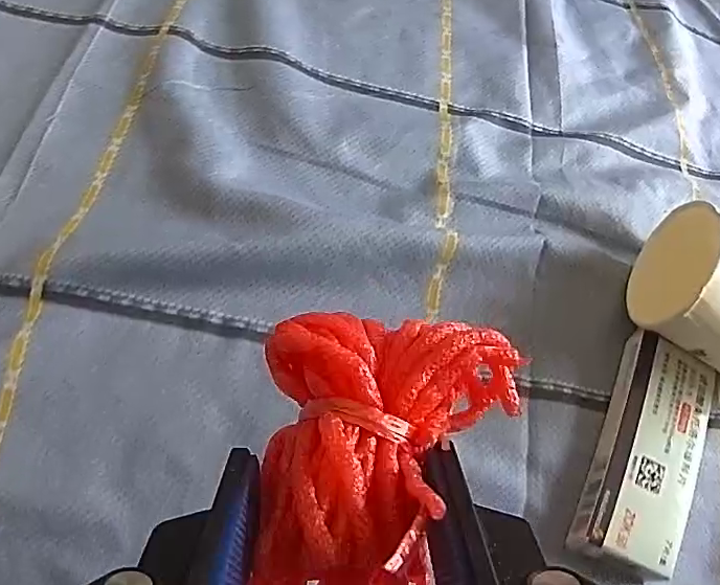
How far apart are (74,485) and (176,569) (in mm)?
147

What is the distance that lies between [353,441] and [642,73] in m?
0.372

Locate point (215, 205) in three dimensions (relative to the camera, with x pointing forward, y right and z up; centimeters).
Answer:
(26.0, -6.0, 3.6)

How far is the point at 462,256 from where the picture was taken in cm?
28.0

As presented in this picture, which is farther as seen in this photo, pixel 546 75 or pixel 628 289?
pixel 546 75

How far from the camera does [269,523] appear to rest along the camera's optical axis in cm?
11.0

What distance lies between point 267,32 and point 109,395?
20.7 centimetres

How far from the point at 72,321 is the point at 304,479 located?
0.530 feet

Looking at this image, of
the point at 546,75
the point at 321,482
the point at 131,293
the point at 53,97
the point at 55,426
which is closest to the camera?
the point at 321,482

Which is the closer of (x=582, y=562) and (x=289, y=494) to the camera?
(x=289, y=494)

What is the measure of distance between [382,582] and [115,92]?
0.262 m

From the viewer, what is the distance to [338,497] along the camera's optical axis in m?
0.106

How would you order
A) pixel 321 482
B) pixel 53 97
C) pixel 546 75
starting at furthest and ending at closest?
pixel 546 75 > pixel 53 97 > pixel 321 482

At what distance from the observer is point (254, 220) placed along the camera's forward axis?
10.14 inches

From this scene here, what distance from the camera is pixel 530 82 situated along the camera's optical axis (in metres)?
0.350

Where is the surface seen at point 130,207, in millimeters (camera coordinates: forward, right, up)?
(257, -96, 36)

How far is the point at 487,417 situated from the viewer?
251mm

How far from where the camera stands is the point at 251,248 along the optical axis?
0.253 meters

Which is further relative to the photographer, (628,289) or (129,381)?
(628,289)

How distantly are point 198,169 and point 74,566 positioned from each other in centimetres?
16.9

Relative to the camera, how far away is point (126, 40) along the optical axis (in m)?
0.303

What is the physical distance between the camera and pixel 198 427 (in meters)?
0.225

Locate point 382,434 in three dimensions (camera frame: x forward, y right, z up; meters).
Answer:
(0.113, 0.004, -0.025)
